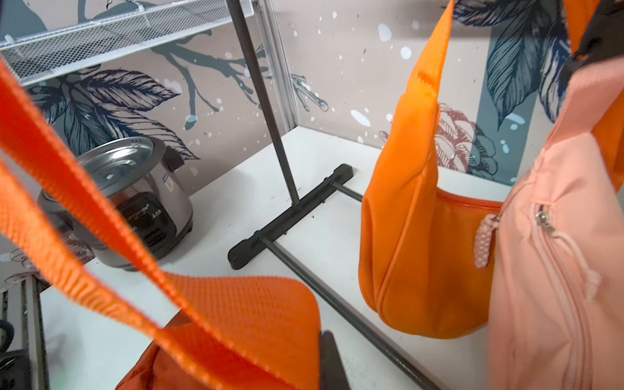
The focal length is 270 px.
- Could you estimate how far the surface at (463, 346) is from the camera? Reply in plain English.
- The surface at (463, 346) sits about 329 mm away.
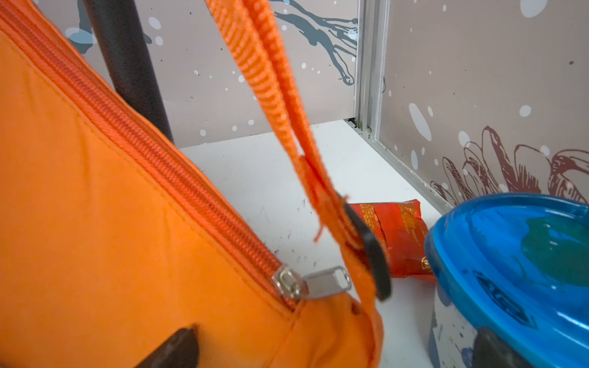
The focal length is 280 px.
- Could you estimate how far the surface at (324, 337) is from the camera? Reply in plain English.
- The surface at (324, 337) sits about 87 mm away.
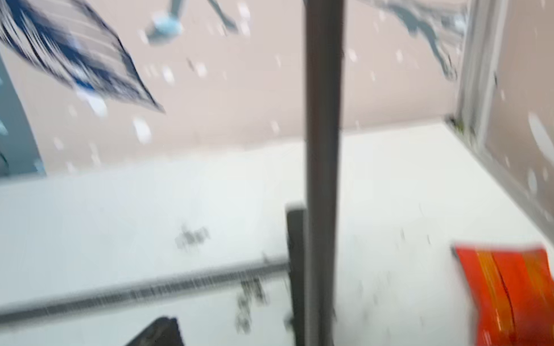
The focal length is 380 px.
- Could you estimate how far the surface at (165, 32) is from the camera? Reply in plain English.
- The surface at (165, 32) sits about 481 mm away.
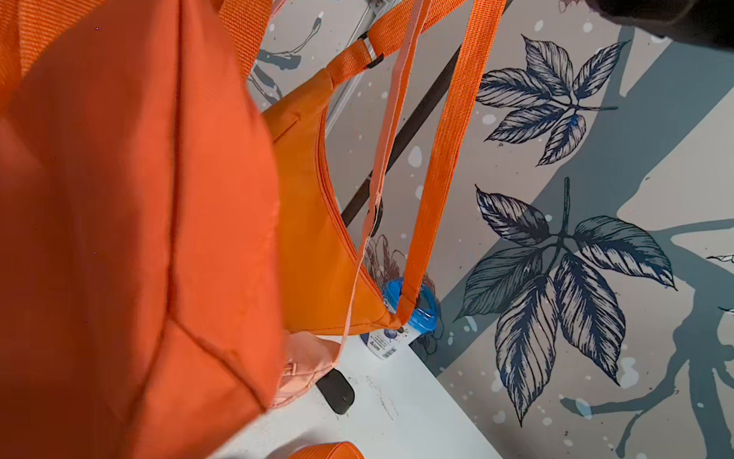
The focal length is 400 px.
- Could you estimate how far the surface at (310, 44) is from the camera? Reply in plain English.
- The surface at (310, 44) sits about 747 mm away.
